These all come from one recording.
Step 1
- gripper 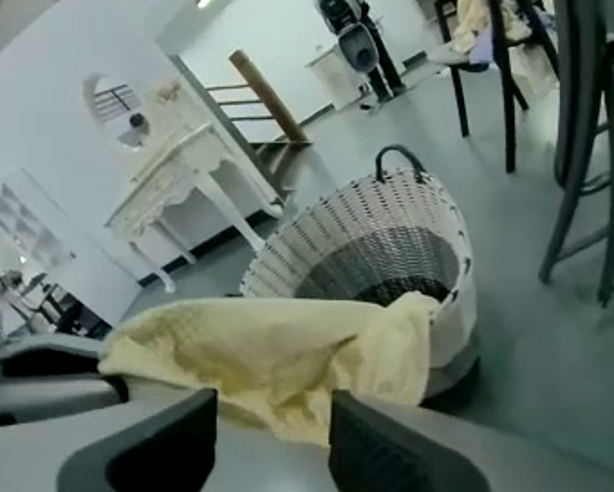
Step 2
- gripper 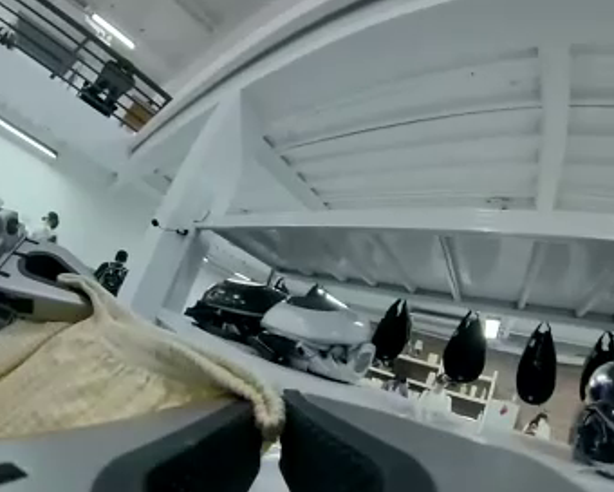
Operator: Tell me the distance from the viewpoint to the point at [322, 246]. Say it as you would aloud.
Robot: three feet
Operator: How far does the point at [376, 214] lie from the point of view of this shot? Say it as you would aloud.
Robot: two feet
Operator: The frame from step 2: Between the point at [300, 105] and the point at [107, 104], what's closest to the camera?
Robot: the point at [300, 105]
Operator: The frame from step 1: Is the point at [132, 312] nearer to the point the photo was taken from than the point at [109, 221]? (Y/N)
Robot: N
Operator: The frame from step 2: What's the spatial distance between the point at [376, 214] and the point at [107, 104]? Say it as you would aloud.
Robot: thirteen feet
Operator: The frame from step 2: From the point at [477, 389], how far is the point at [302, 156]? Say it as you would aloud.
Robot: eighteen feet
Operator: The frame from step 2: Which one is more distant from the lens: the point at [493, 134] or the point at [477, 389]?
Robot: the point at [477, 389]
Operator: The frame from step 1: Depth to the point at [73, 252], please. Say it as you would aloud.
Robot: seven feet
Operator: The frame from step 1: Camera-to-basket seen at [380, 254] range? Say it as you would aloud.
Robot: two feet
